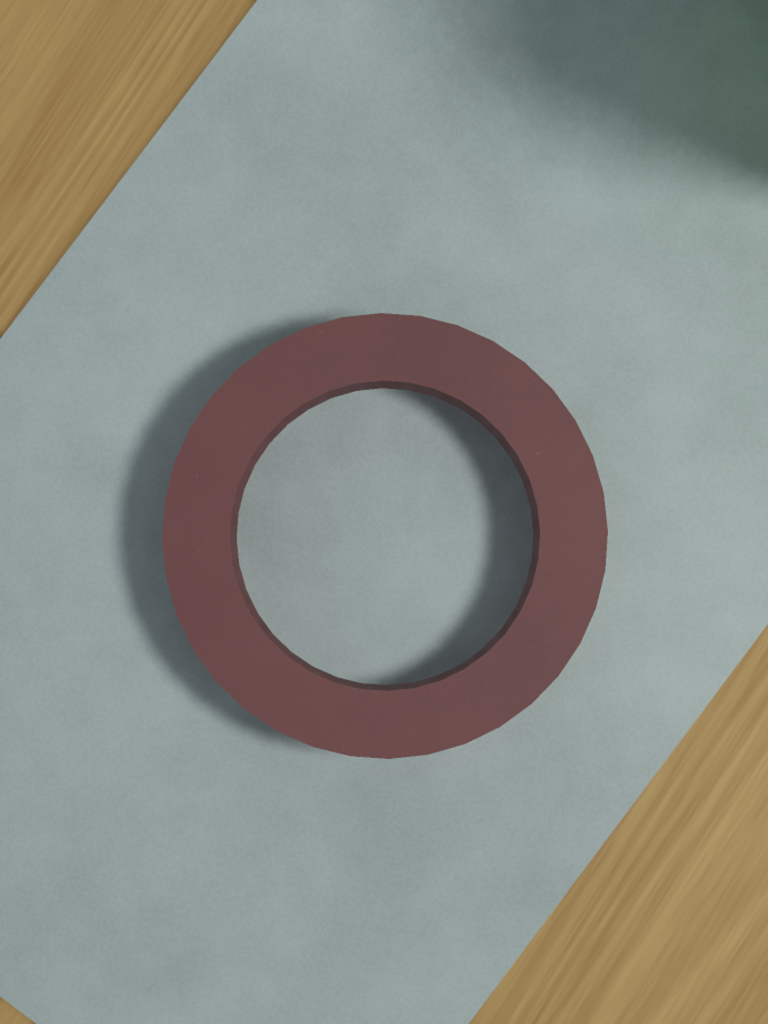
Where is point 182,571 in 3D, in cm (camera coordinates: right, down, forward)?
(-4.9, 1.5, 52.2)

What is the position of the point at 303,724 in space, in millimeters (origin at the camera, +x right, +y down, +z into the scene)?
(-20, 52, 521)

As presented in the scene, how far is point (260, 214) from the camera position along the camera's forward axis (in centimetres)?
54.8

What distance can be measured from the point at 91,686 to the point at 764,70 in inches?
9.23

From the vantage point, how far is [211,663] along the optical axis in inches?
20.52

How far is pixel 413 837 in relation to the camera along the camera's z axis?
0.544 meters

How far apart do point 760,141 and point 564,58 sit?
0.055 metres

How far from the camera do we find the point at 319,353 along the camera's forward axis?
20.58 inches

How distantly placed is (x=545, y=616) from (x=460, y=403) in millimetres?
57

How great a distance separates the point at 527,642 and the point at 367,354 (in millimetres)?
81

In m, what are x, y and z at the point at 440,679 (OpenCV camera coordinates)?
(0.014, 0.041, 0.525)

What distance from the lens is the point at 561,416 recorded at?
52.2cm

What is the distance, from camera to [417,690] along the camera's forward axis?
0.521m

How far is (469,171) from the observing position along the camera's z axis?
54.8 centimetres

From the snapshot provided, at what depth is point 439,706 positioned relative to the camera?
52.1 centimetres

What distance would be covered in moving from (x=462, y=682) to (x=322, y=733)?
0.036m

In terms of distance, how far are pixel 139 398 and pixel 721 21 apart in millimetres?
178

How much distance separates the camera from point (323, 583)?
1.790 feet
